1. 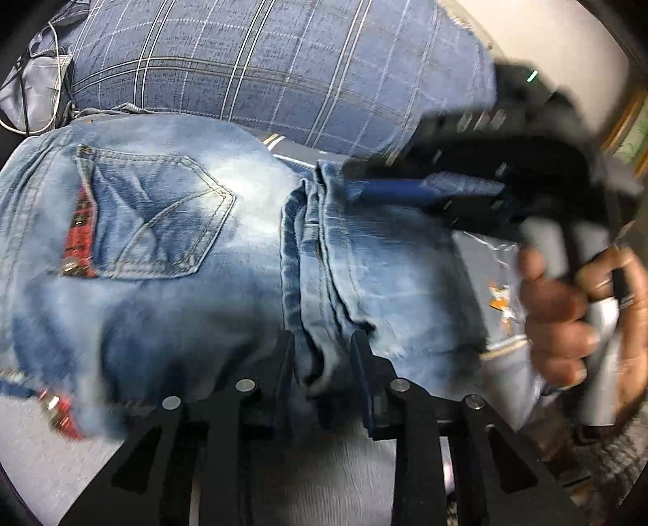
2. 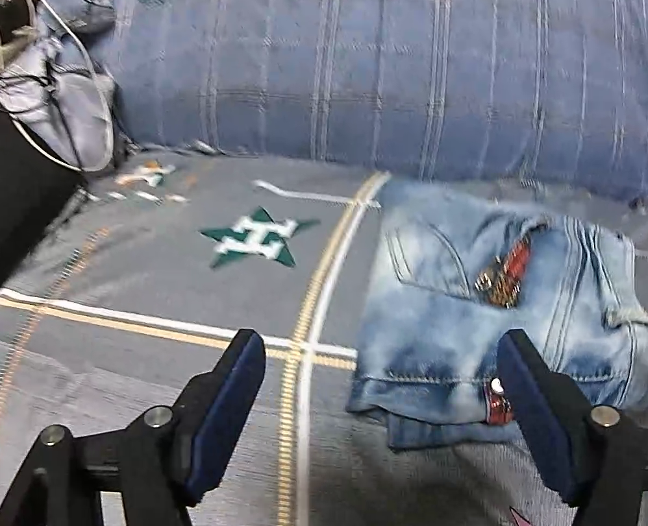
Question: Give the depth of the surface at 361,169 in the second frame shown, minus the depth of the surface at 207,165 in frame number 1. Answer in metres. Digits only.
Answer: 0.363

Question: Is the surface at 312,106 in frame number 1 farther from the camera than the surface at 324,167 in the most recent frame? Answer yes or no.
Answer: no

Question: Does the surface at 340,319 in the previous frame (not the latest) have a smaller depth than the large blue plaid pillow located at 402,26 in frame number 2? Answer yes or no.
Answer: yes

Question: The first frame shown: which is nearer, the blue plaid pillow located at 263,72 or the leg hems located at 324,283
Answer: leg hems

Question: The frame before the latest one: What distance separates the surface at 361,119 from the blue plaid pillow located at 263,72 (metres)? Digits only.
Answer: 0.190

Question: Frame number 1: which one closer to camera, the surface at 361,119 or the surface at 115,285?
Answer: surface at 115,285

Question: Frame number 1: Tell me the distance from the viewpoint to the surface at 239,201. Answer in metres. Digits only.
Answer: 0.166

